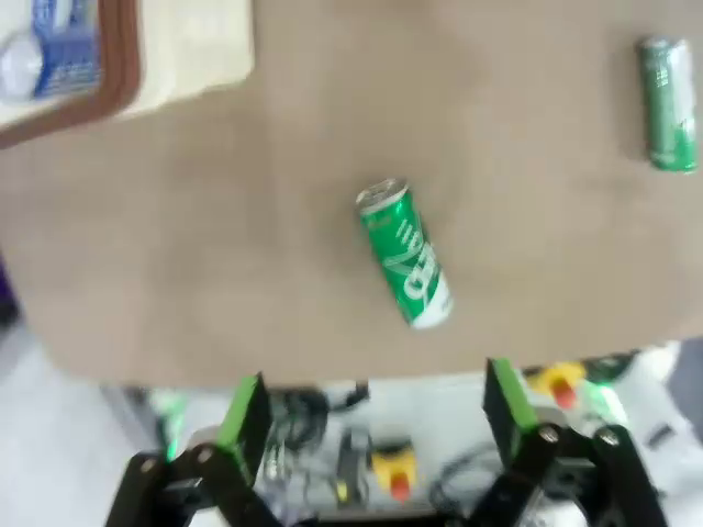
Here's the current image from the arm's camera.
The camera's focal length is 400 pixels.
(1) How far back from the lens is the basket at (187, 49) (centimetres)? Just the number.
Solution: 18.3
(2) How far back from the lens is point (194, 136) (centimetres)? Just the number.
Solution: 32.5
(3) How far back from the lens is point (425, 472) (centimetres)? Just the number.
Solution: 78.4
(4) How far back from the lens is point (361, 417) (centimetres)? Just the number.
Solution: 69.5
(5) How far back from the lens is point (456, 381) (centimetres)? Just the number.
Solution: 65.9
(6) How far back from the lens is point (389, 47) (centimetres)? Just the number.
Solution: 29.0
